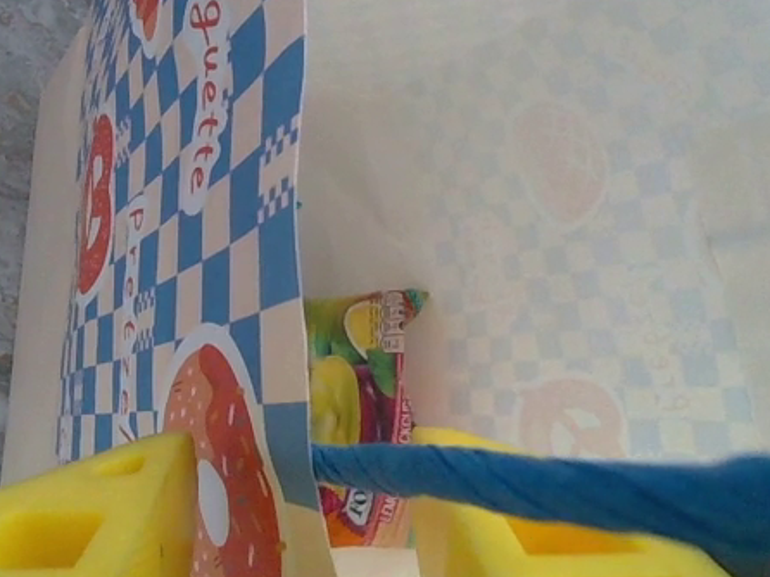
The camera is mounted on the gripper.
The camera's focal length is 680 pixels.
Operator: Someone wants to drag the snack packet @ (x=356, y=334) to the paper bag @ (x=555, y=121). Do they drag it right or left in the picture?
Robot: Right
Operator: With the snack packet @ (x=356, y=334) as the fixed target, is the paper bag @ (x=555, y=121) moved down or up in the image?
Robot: Down
